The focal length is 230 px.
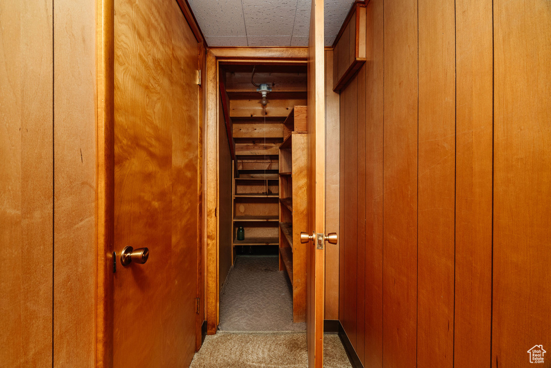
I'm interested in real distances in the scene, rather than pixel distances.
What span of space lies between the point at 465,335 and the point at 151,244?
45.2 inches

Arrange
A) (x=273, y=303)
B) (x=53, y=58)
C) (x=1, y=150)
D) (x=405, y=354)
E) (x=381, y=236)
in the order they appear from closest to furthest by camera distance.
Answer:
(x=1, y=150)
(x=53, y=58)
(x=405, y=354)
(x=381, y=236)
(x=273, y=303)

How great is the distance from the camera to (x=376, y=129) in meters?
1.23

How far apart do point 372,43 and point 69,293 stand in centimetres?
165

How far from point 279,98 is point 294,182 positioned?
5.17ft

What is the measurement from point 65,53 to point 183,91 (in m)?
0.82

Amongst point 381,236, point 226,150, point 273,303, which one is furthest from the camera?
point 226,150

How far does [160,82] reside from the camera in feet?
3.59

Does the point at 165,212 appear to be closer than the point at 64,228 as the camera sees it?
No

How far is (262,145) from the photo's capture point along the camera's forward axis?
138 inches

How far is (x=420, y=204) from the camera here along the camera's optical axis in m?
0.88

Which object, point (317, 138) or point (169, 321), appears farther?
point (169, 321)

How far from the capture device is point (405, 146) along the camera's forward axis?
969 millimetres

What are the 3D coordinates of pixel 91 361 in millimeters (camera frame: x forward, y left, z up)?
(691, 547, -527)

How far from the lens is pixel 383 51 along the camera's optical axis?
45.7 inches

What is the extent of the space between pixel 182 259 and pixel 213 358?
770 mm

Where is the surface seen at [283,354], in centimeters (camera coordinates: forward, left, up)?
(162, -6, -119)

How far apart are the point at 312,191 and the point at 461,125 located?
2.14 feet

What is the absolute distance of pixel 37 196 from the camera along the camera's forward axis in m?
0.53

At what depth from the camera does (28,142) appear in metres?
0.50

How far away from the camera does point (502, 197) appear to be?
0.57 meters

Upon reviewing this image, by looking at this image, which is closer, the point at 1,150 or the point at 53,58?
the point at 1,150

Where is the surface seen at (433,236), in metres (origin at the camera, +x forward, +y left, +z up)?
(0.81, -0.55, -0.18)
